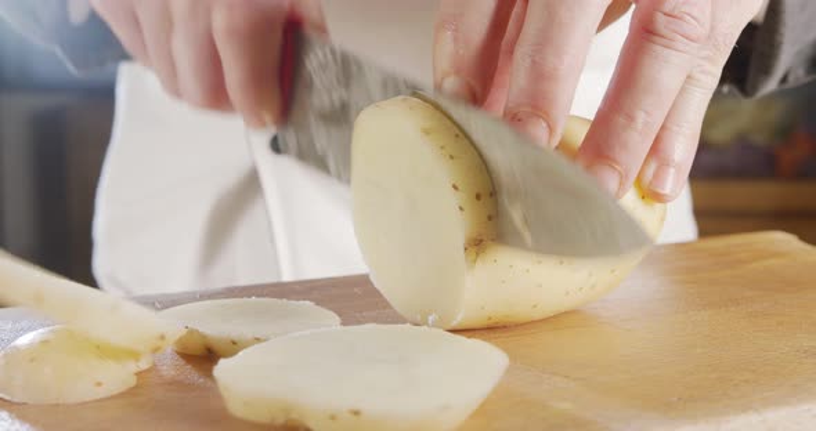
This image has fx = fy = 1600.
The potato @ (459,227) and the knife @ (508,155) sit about 0.029 meters from each other.
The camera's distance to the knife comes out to 0.490 meters.
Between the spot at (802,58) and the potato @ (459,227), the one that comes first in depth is the potato @ (459,227).
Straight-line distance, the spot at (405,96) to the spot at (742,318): 0.137 meters.
